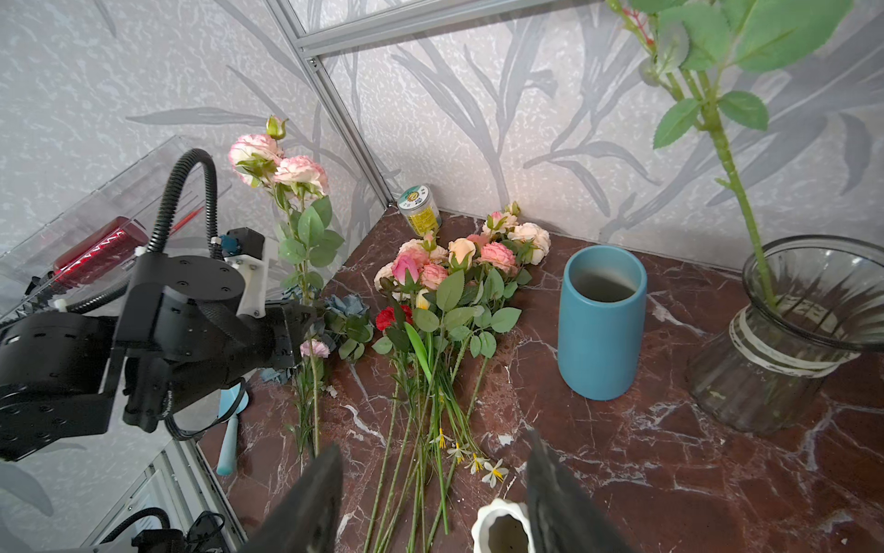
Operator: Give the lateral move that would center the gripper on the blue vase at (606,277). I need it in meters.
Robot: 0.187 m right.
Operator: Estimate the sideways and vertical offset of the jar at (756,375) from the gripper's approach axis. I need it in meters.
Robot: Move the gripper 0.306 m right and 0.119 m down.
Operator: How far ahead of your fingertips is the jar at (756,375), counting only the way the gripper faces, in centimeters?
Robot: 16.4 cm in the pointing direction.
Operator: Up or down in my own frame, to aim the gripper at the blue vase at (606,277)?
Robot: Shift down.
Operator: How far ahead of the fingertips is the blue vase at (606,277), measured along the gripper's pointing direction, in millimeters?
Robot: Approx. 241 mm.
